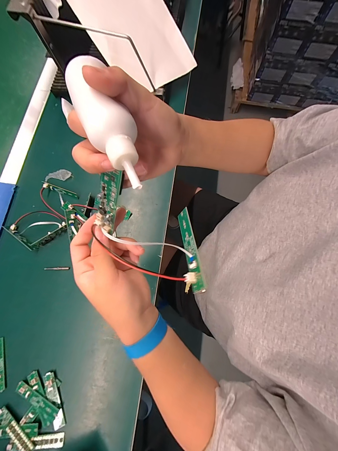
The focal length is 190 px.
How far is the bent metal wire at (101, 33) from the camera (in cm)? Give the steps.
Edge pixels: (33, 14), (156, 89)
Real size ~ 26.9 cm
Size in pixels = sqrt((156 - 33)**2 + (89 - 14)**2) = 144 px
Distance from the camera = focal length * real size / size in pixels = 190 * 26.9 / 144 = 35.5 cm
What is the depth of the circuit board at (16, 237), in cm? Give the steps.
Edge pixels: (3, 226), (32, 249)
Real size ~ 7.5 cm
Size in pixels = sqrt((32 - 3)**2 + (249 - 226)**2) = 37 px
Distance from the camera = focal length * real size / size in pixels = 190 * 7.5 / 37 = 38.5 cm
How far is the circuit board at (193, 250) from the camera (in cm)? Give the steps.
Edge pixels: (184, 208), (201, 292)
Real size ~ 8.1 cm
Size in pixels = sqrt((201 - 184)**2 + (292 - 208)**2) = 86 px
Distance from the camera = focal length * real size / size in pixels = 190 * 8.1 / 86 = 17.9 cm
